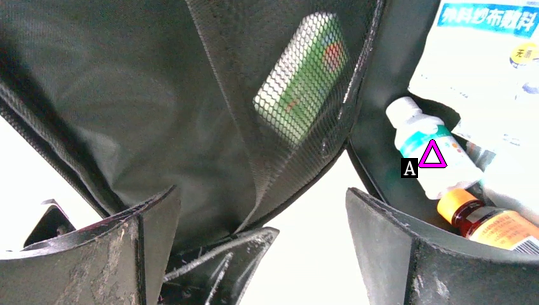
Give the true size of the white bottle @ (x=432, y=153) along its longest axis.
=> 9.8 cm
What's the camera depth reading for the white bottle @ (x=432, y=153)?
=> 23.4 cm
